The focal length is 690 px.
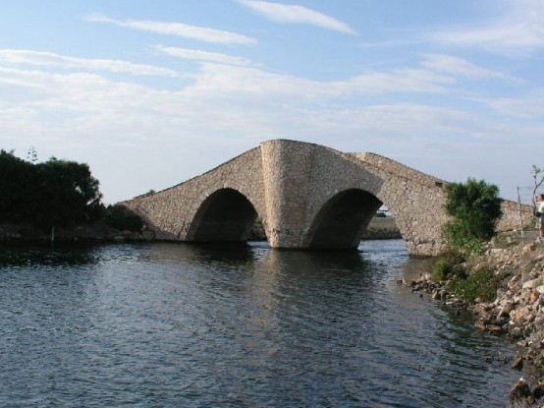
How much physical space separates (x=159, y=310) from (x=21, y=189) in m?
41.0

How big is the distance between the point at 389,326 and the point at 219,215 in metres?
45.0

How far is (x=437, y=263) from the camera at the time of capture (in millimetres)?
30435

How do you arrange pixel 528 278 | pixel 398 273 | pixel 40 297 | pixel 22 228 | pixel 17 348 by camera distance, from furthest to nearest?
pixel 22 228
pixel 398 273
pixel 40 297
pixel 528 278
pixel 17 348

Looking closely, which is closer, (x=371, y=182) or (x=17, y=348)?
(x=17, y=348)

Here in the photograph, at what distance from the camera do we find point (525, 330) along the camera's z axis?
18361mm

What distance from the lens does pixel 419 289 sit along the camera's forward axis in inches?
1134

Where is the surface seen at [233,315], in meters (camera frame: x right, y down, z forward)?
(-1.26, 3.63, 22.59)

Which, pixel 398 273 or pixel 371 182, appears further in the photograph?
pixel 371 182

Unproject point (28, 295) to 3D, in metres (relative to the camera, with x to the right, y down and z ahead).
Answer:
(-9.03, 3.41, 26.20)

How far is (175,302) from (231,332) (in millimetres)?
6217

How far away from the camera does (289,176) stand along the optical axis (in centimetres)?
5090

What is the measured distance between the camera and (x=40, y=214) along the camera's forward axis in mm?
61482

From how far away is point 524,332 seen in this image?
18286 mm

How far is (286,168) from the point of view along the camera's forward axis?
5085cm

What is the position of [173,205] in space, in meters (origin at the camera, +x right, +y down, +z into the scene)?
(-8.97, 0.19, 63.39)

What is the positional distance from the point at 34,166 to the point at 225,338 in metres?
49.0

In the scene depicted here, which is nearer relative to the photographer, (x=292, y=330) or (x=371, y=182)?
(x=292, y=330)

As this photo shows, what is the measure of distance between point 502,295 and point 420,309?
9.22ft

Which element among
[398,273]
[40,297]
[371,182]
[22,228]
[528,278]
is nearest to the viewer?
[528,278]

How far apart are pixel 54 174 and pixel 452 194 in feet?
130

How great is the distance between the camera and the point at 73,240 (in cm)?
6206

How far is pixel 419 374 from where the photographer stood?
48.6 feet
